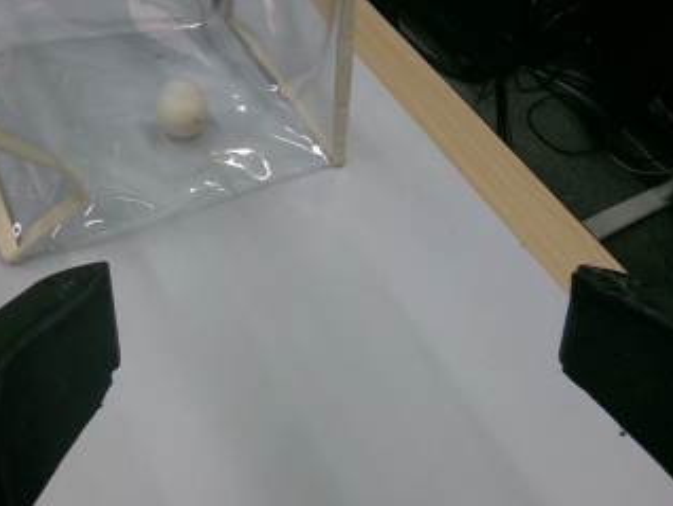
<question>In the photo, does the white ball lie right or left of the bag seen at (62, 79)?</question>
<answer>right</answer>
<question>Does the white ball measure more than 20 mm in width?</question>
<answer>Yep.</answer>
